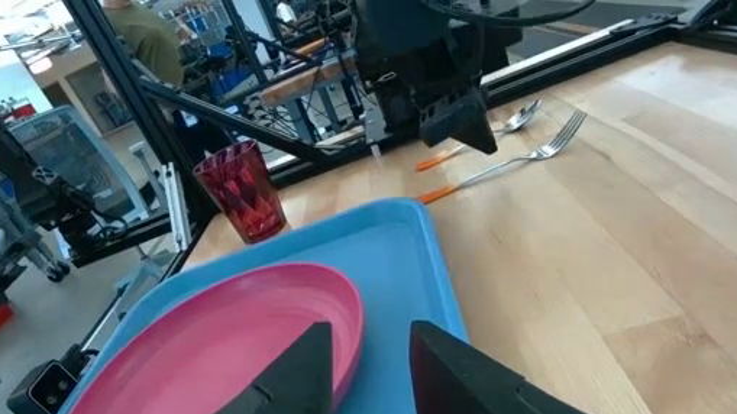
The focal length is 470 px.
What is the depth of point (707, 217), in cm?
33.1
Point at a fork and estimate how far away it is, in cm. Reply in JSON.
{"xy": [546, 151], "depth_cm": 50.3}
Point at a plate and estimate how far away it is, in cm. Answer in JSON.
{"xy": [199, 355], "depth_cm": 42.0}
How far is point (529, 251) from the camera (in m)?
0.38
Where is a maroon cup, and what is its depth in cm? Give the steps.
Position in the image: (230, 172)
Edges: (219, 206), (269, 181)
Apparent size = √((269 - 219)² + (206 - 181)²) = 56 px
Real size ≈ 7.3 cm
Distance from the camera = focal length · real size / apparent size = 470 · 7.3 / 56 = 61.3 cm
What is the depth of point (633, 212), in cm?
36.7
